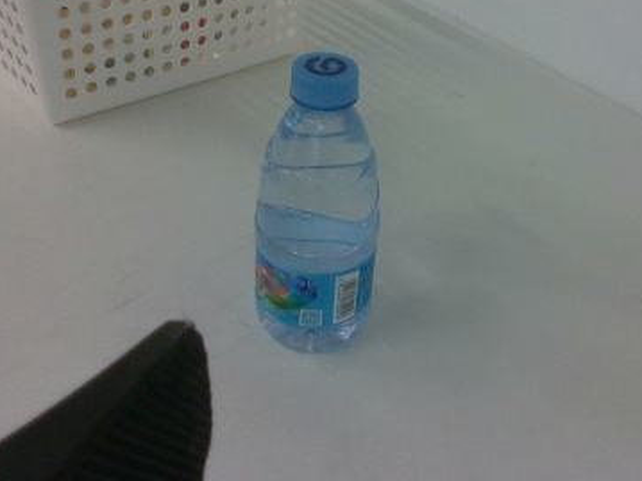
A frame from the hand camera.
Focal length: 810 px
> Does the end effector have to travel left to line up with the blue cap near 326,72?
Yes
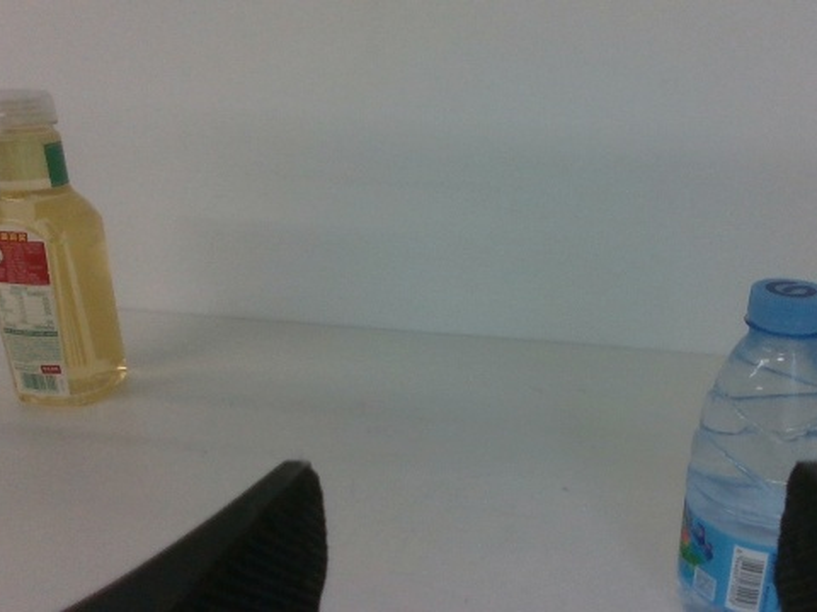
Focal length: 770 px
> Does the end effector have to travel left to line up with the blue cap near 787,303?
No
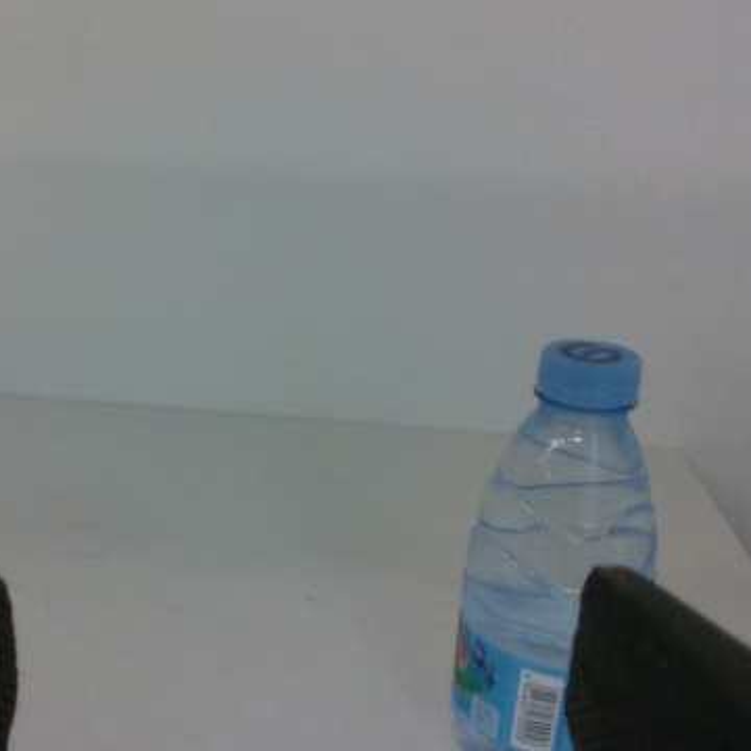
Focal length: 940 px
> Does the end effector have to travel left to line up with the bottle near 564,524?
No
